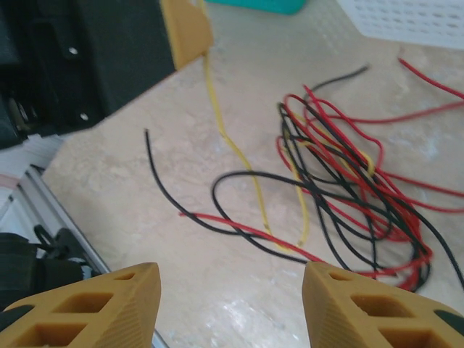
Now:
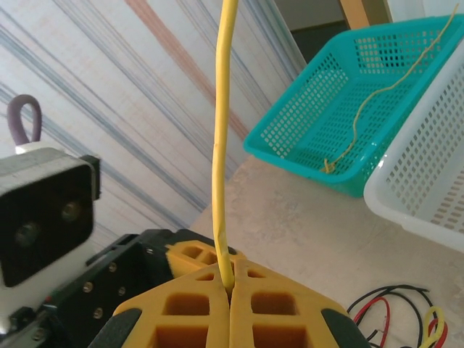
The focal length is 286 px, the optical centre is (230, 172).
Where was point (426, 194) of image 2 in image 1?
out of view
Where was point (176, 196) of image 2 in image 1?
hidden
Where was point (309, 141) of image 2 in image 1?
out of view
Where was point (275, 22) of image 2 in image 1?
out of view
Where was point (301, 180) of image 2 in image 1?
[225, 10]
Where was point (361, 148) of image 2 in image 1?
out of view
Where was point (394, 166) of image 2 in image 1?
out of view
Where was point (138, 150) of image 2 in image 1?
out of view
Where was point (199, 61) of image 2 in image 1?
out of view
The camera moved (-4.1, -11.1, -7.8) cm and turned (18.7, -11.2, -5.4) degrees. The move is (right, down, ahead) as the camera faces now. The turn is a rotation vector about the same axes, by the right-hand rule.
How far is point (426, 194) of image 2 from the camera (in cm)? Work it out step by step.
Same point in image 1: out of view, so can't triangulate
Depth ≈ 39.2 cm
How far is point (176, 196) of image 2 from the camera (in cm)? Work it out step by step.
Same point in image 1: hidden, so can't triangulate
Depth ≈ 72.9 cm
